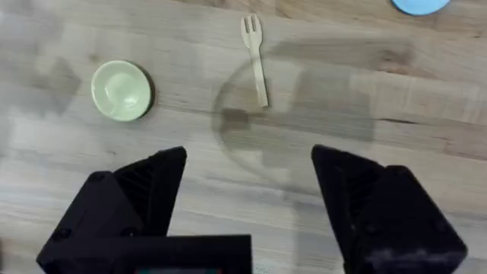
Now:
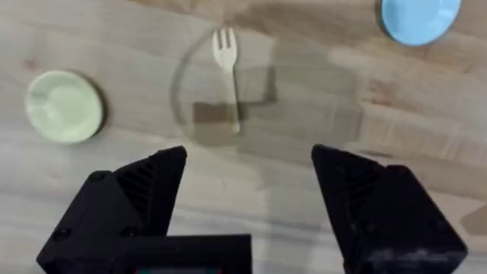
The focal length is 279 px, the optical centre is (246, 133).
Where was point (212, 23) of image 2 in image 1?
[240, 13]
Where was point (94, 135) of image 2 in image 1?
[144, 115]
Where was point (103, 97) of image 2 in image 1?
[151, 82]
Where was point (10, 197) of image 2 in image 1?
[75, 174]
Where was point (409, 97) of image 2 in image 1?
[424, 64]
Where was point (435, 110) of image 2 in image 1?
[451, 76]
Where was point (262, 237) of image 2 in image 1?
[292, 207]
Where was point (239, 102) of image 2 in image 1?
[265, 78]
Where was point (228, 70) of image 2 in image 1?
[255, 50]
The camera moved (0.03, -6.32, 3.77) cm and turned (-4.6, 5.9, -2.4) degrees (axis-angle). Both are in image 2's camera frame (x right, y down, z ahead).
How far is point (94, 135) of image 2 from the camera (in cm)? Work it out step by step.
In image 1: (144, 115)
Lens distortion: small
Without the rotation = (144, 115) rotated by (4.6, -5.9, 2.4) degrees = (110, 86)
Disparity in y = 86 - 135 = -49 px
Pixels from centre = 86 - 133 = -47 px
Depth = (focal length * move down - pixels from centre * move ahead) / disparity = (279 * (-6.32) - (-47) * 3.77) / (-49) = (-1763.28 - (-177.19)) / (-49) = -1586.09 / (-49) = 32.4 cm
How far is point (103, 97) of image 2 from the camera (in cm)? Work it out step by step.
In image 1: (151, 82)
Lens distortion: small
Without the rotation = (151, 82) rotated by (4.6, -5.9, 2.4) degrees = (118, 51)
Disparity in y = 51 - 97 = -46 px
Pixels from centre = 51 - 133 = -82 px
Depth = (focal length * move down - pixels from centre * move ahead) / disparity = (279 * (-6.32) - (-82) * 3.77) / (-46) = (-1763.28 - (-309.14)) / (-46) = -1454.14 / (-46) = 31.6 cm
